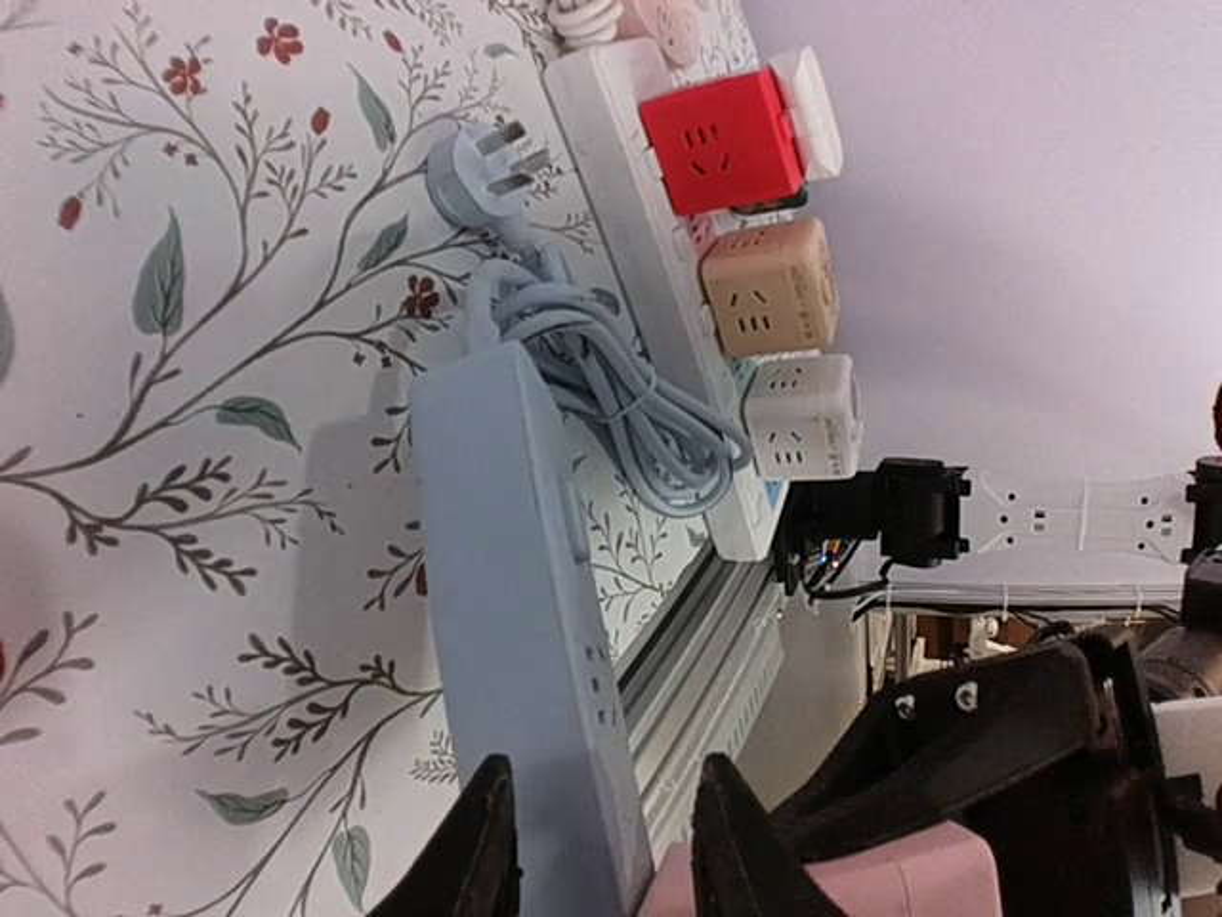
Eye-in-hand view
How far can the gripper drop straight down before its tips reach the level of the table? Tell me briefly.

The tips are 107 millimetres up.

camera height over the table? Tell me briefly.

The camera is at 159 millimetres.

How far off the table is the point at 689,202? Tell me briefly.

Its height is 40 millimetres.

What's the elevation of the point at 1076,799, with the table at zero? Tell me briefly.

Its height is 187 millimetres.

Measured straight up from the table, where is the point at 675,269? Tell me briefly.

Its height is 30 millimetres.

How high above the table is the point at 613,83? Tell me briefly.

Its height is 29 millimetres.

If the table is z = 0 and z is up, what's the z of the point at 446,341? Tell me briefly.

Its height is 0 millimetres.

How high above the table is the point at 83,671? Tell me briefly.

It's 0 millimetres up.

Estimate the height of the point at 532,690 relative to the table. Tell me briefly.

Its height is 87 millimetres.

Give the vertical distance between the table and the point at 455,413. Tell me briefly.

It's 62 millimetres up.

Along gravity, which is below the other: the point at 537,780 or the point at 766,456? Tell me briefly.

It's the point at 766,456.

